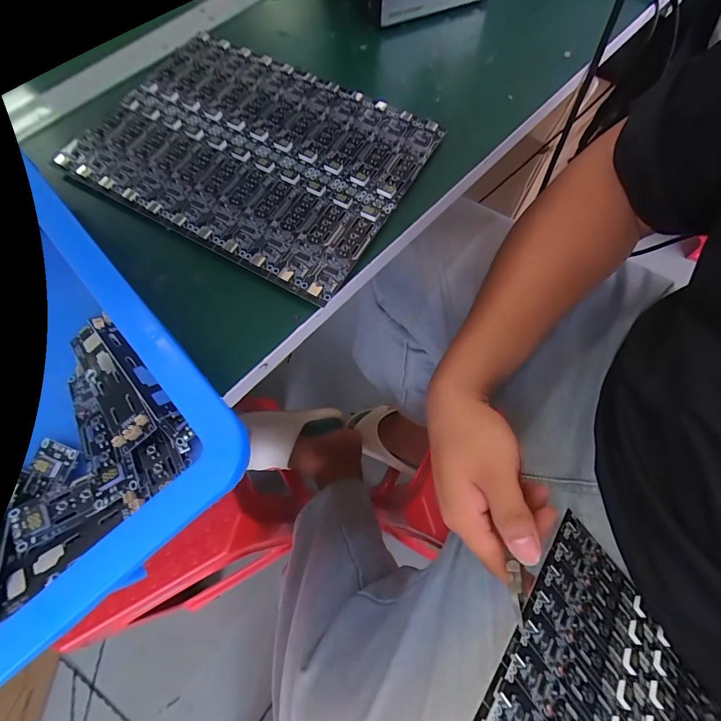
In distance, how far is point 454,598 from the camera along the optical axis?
0.342 meters

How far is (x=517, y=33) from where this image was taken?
0.400 m

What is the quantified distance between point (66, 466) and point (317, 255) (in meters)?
0.196

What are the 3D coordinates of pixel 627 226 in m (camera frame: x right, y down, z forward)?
(0.225, -0.113, 0.308)

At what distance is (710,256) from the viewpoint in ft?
0.757

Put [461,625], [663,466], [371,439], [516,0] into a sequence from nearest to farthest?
[663,466], [461,625], [516,0], [371,439]

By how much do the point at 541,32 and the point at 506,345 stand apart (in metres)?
0.380

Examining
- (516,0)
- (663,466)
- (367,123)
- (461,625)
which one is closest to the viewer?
(663,466)

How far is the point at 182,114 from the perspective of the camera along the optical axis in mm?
306

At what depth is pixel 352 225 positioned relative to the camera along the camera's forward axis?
0.266 m

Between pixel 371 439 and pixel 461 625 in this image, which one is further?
pixel 371 439

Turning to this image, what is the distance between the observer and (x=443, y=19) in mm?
358

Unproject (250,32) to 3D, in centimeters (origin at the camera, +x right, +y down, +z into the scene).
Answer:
(-11.1, -33.0, 36.9)

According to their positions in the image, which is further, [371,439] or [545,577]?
[371,439]

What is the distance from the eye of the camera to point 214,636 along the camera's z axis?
83.7cm

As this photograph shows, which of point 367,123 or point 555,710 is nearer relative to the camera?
point 555,710

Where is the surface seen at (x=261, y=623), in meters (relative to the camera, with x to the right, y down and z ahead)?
(-0.232, 0.619, 0.860)

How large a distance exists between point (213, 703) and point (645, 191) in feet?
3.714

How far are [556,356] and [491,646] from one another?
27.2cm

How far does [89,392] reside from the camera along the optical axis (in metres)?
0.219

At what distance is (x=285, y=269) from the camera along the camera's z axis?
0.823 ft

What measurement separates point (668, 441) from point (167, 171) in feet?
1.339

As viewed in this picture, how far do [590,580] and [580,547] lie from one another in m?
0.023
